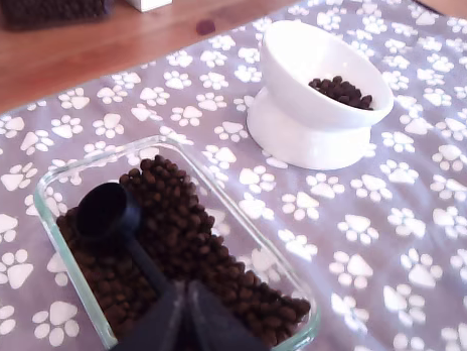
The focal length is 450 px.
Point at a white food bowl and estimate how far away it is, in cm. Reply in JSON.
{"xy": [312, 131], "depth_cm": 44.0}
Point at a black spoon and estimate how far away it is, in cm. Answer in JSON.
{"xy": [98, 227], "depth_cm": 34.7}
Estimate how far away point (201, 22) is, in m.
0.725
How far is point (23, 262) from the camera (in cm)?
36.2
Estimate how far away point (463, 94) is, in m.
0.613
